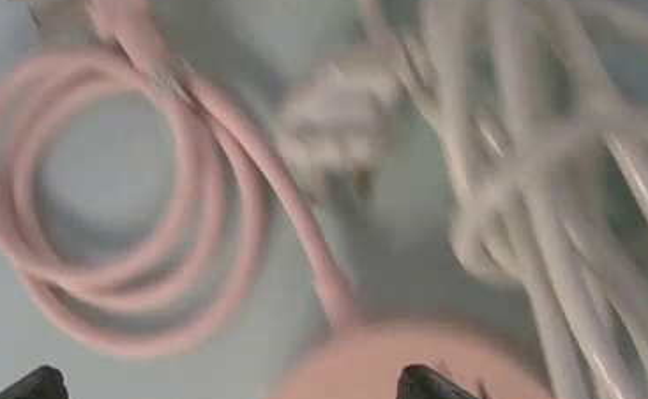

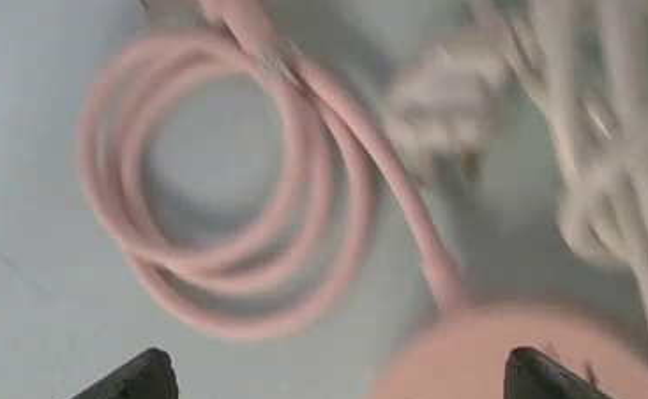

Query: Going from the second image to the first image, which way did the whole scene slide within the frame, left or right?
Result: left
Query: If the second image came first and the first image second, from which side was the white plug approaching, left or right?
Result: right
